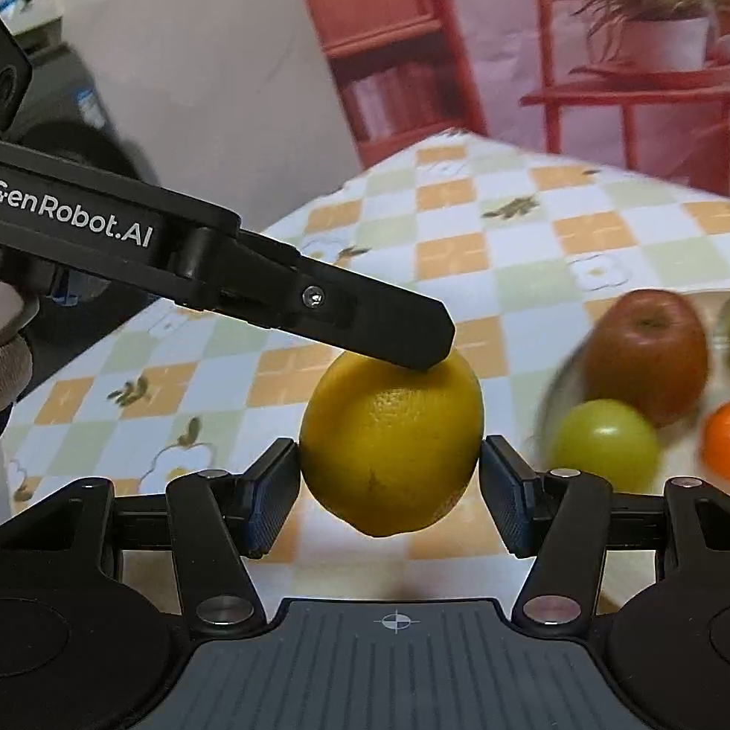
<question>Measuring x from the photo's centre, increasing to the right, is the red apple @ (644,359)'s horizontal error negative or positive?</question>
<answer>Positive</answer>
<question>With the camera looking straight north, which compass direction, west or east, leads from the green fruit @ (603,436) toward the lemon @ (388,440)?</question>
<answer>West</answer>
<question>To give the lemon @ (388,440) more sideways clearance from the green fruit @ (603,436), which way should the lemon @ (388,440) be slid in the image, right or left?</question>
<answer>Left</answer>
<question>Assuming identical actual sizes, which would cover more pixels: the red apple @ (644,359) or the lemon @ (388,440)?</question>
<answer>The lemon</answer>
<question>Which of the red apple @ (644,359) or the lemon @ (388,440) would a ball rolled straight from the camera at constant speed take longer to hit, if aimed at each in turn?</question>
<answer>The red apple</answer>
